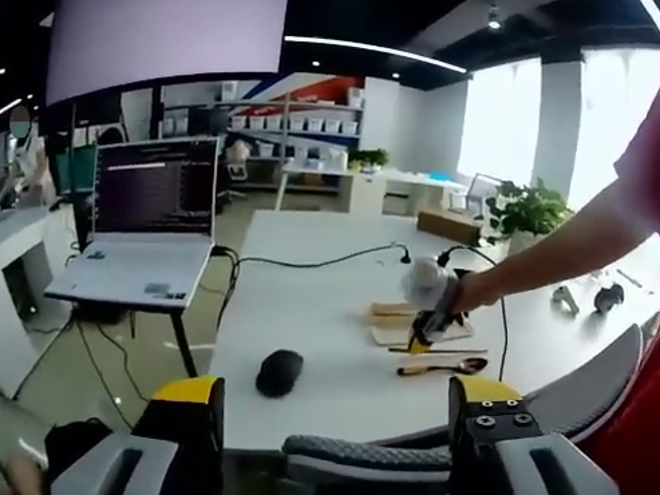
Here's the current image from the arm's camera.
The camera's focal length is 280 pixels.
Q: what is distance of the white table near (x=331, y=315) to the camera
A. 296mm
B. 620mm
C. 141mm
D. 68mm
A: B.
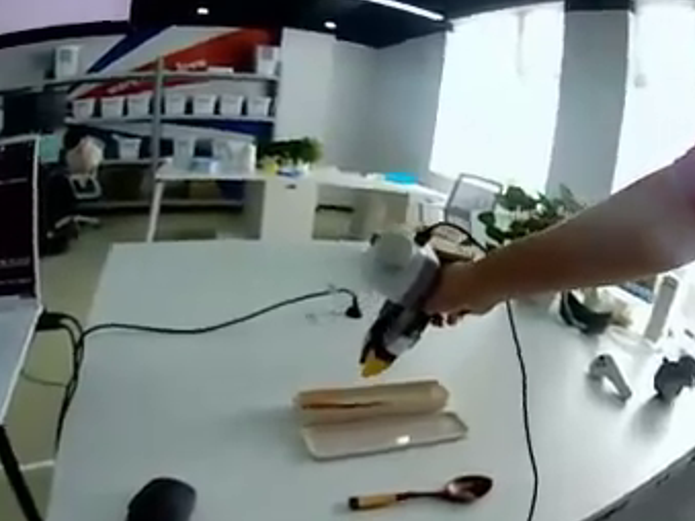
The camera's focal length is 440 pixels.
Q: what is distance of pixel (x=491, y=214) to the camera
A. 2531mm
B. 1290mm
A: B.
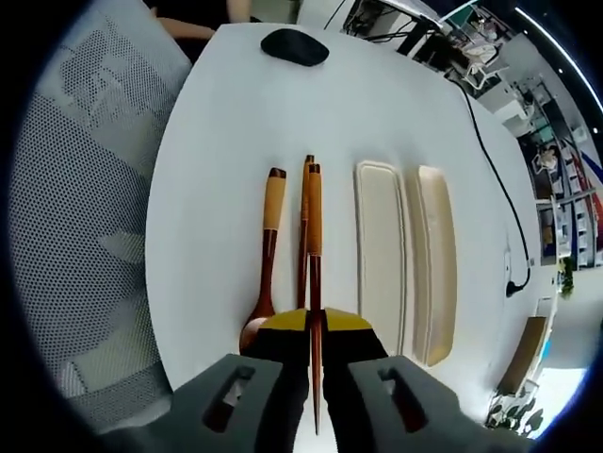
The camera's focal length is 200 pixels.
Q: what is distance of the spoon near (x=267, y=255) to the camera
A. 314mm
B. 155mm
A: B.
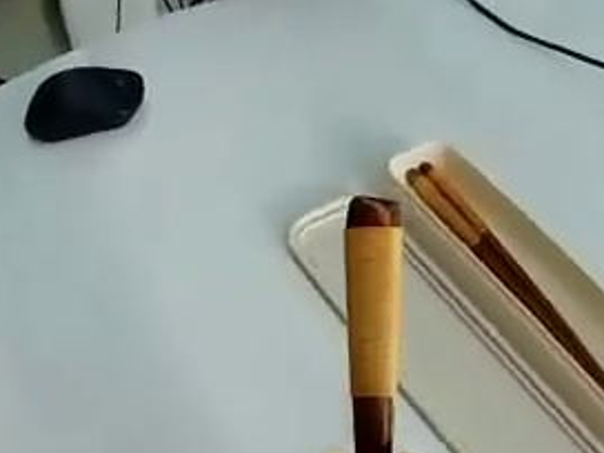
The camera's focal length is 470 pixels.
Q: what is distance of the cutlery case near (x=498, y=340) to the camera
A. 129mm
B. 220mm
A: B.
